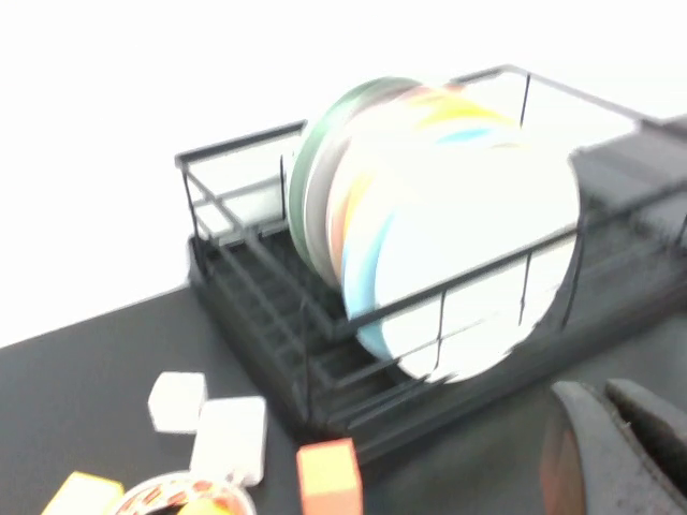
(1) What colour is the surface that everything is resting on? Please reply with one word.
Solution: Black
(2) From where this photo was taken, how far away is the plate at (473, 236)? Use centimetres. Format: JSON
Solution: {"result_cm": 48}
(3) Is the separation between point (239, 321) and the camera under 80 cm? Format: JSON
Solution: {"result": true}
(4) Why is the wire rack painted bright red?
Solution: It isn't red; the rack is black.
(5) Could you tell me how far apart the plate at (473, 236) and point (462, 111) really are? Use centimetres. Format: JSON
Solution: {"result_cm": 10}
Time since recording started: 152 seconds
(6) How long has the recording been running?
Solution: 152 seconds
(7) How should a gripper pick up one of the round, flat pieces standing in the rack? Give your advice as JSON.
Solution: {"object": "round flat piece in the rack", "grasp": "pinch the exposed upper rim", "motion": "lift straight up until clear of the rack", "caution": "avoid knocking the neighbouring pieces"}
(8) What depth does the camera see point (56, 273) at? Use centimetres. Format: JSON
Solution: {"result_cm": 62}
